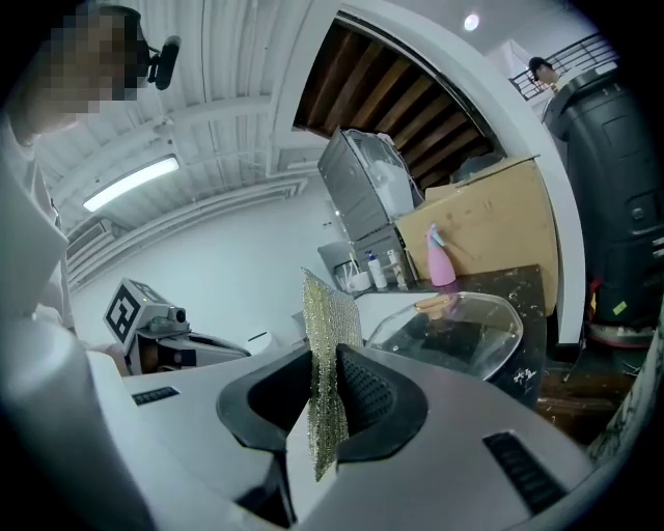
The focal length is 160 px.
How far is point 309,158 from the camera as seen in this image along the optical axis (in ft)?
7.163

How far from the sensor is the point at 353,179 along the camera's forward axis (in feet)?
3.569

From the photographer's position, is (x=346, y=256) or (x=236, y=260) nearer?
(x=236, y=260)

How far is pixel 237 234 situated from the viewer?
2.272 m

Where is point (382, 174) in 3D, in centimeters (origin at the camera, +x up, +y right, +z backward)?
(66.0, 37.9, -100.6)

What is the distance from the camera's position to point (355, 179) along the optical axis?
3.524 ft

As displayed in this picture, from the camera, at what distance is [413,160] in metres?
1.754

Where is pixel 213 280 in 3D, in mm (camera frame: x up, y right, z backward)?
(-212, -1743, -2038)

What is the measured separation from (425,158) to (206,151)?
288.0 cm

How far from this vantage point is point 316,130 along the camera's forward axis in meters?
1.577

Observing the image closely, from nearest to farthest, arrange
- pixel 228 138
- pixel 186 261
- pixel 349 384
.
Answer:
pixel 349 384, pixel 228 138, pixel 186 261

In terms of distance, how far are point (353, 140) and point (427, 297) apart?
46.04 inches

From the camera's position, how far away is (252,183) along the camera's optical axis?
233.3 cm

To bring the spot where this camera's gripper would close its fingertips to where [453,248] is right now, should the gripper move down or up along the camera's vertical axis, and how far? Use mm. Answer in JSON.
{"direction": "up", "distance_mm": 115}

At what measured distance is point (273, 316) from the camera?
2.297m

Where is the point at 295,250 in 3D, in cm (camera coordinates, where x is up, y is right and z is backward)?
(26.9, -58.2, -260.7)

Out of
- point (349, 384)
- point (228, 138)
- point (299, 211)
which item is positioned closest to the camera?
point (349, 384)

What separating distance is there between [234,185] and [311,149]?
4.439 feet

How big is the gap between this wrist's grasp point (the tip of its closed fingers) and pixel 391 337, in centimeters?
29.5

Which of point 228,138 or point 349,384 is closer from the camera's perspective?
point 349,384

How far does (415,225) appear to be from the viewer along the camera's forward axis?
0.547 meters

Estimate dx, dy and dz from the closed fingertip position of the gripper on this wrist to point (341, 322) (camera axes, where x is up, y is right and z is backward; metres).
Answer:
(0.012, 0.016, -0.005)

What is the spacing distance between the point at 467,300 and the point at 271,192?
105.92 inches

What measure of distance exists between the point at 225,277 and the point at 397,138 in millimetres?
3058

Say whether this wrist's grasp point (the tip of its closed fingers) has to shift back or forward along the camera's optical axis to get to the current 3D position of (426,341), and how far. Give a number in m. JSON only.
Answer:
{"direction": "forward", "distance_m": 0.154}

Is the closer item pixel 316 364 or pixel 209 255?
pixel 316 364

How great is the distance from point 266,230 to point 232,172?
41.34 inches
